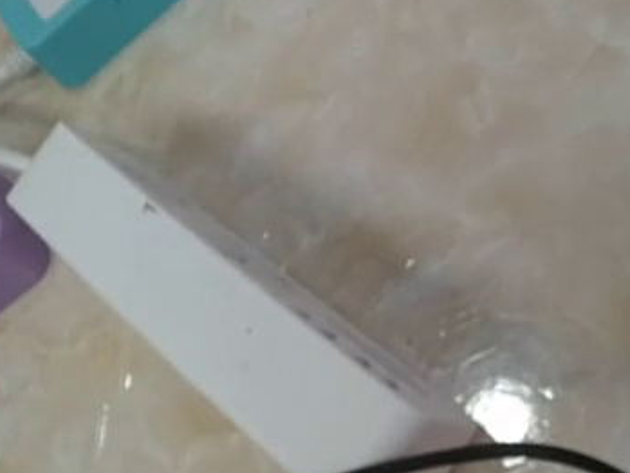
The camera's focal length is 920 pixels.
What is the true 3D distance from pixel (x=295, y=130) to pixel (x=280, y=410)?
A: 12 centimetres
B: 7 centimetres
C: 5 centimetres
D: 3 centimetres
A: 12 centimetres
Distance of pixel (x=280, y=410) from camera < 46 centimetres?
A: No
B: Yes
B: Yes
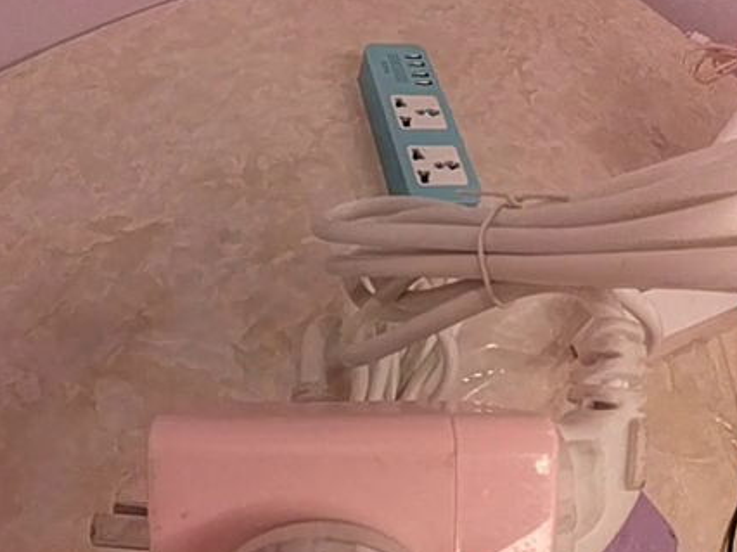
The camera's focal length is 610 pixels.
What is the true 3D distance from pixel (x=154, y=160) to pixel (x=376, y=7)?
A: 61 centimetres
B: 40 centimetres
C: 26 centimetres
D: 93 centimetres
C: 26 centimetres
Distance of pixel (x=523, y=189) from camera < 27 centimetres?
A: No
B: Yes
A: No
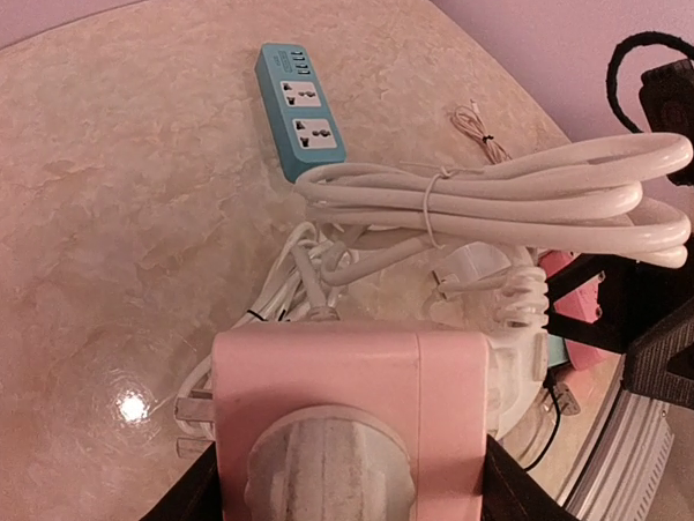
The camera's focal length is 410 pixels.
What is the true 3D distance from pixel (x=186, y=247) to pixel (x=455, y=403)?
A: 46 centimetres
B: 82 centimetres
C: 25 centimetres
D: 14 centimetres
C: 25 centimetres
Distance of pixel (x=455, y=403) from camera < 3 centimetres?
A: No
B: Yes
A: No
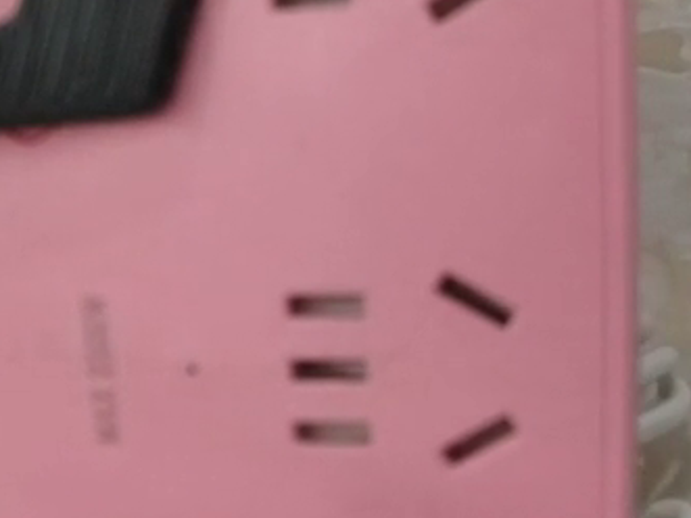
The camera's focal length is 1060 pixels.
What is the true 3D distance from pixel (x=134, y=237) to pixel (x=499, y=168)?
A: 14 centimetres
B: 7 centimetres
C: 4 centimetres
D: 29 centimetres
C: 4 centimetres
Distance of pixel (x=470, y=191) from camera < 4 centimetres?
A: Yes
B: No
B: No
